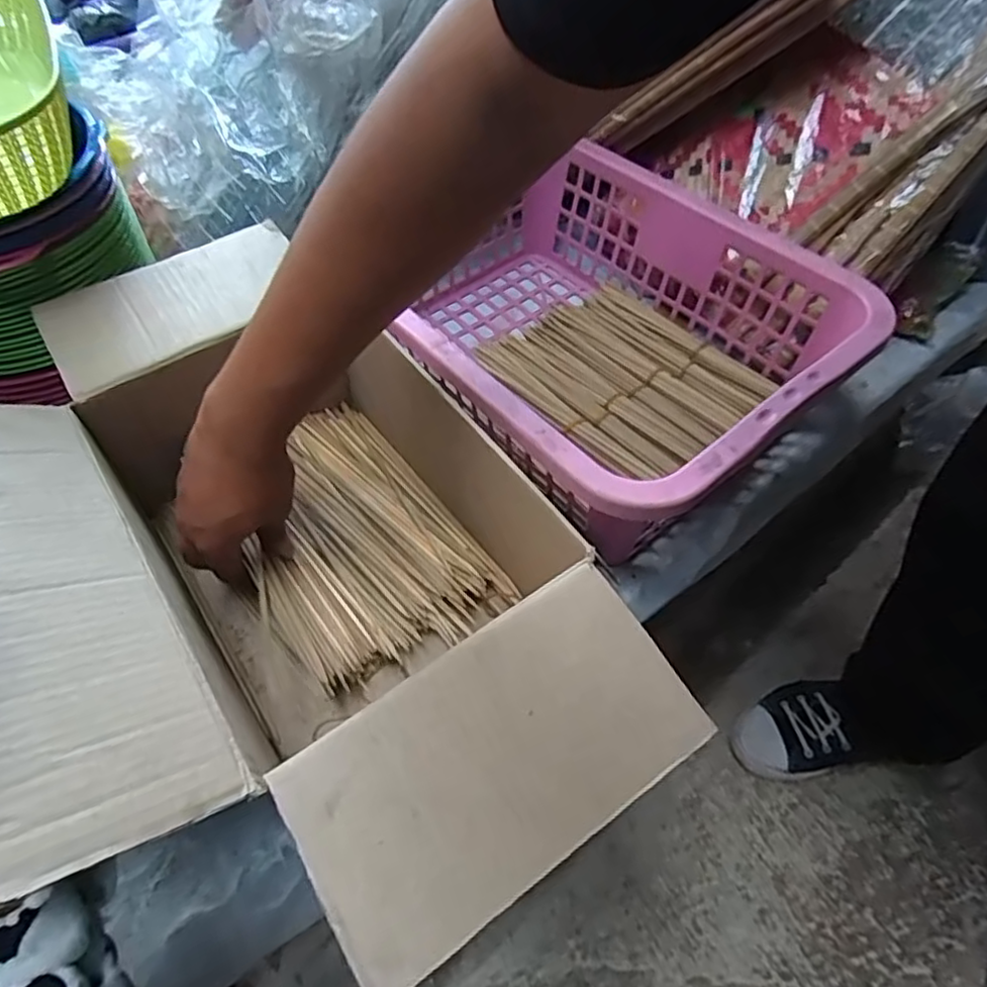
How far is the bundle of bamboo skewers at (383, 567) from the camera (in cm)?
52.2
